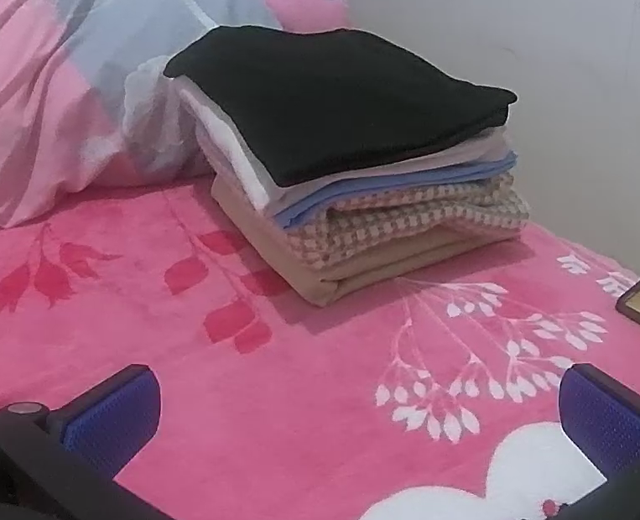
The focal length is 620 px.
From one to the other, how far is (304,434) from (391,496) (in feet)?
0.233

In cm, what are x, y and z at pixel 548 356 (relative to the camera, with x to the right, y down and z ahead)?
(16.6, 7.3, 43.4)

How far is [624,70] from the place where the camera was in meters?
1.147

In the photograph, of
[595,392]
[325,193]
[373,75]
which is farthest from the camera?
[373,75]

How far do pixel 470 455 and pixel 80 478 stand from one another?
1.058 feet

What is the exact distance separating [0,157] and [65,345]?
0.259 meters

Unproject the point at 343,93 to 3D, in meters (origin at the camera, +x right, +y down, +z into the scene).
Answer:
(0.018, -0.133, 0.490)

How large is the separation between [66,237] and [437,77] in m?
0.392

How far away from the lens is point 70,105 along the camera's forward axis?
2.043ft

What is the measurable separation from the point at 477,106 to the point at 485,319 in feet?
0.557

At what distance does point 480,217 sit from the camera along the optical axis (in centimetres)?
52.3

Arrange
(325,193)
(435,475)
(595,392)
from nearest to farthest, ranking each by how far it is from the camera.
1. (595,392)
2. (435,475)
3. (325,193)

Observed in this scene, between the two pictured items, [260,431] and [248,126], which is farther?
[248,126]

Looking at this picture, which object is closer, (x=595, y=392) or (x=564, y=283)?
(x=595, y=392)

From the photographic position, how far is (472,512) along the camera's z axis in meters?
0.319

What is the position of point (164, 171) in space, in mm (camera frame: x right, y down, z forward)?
(-175, -98, 686)

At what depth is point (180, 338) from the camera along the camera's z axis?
1.537 feet

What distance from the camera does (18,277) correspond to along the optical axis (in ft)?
1.767

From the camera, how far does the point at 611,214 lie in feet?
4.219

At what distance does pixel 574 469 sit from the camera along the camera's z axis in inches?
13.41

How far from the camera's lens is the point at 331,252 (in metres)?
0.483

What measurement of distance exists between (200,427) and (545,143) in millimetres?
1237
